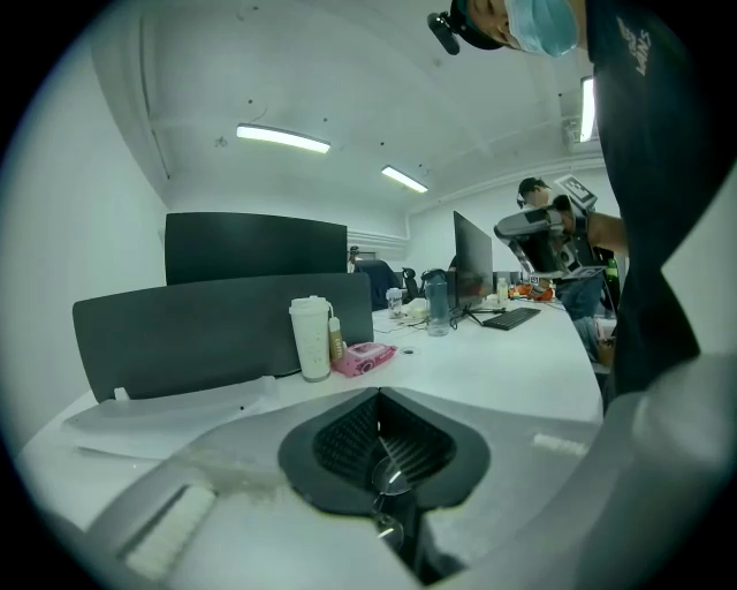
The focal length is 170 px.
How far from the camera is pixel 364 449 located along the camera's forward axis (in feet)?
0.263

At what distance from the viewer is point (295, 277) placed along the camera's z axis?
41.1 centimetres

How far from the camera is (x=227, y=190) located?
2.067m

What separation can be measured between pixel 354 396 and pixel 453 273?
65.2cm

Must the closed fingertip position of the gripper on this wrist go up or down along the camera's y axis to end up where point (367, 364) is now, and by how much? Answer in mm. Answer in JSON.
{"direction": "down", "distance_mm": 113}

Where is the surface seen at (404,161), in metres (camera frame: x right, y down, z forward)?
(0.598, -2.564, 2.725)

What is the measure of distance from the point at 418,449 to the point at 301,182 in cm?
377.3

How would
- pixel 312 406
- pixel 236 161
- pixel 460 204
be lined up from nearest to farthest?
1. pixel 312 406
2. pixel 236 161
3. pixel 460 204

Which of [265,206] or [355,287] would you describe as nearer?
[355,287]

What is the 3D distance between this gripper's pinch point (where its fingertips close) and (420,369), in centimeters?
35.3

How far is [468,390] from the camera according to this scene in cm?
30.4

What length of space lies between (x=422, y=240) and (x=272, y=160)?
11.343 ft

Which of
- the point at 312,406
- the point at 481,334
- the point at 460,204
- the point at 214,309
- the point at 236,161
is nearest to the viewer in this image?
the point at 312,406

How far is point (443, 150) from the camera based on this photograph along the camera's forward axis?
241.4cm

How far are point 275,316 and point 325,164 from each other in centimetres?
332.8

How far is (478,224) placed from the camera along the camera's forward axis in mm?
2911

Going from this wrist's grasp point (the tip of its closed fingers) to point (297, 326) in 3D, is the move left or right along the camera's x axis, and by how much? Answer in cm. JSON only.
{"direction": "left", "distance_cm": 16.8}

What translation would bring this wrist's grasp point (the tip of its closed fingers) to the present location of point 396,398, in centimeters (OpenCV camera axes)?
(0.5, 0.0, -2.5)

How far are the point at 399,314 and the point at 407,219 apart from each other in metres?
3.962

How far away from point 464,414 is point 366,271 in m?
1.342

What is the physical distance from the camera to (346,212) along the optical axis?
3.335 m

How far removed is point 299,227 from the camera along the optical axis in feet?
1.792

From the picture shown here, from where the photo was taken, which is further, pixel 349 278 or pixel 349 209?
pixel 349 209

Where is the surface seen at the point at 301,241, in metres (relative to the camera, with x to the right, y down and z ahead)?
(-0.246, -0.197, 0.555)

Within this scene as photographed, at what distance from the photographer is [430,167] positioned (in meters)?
2.888

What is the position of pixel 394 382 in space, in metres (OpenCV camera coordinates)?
(0.049, 0.190, 0.372)

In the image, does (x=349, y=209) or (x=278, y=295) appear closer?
(x=278, y=295)
